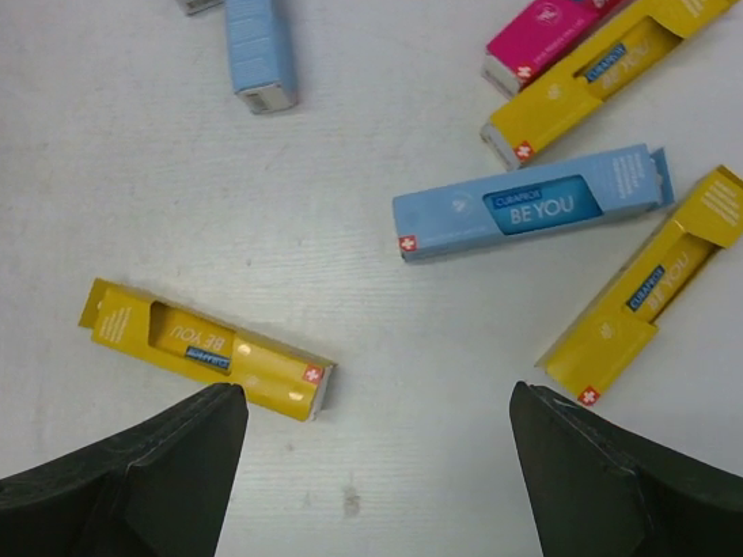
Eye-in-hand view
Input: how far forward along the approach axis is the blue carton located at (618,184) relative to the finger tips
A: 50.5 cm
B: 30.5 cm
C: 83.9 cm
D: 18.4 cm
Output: D
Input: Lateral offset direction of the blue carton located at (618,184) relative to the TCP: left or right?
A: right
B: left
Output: A
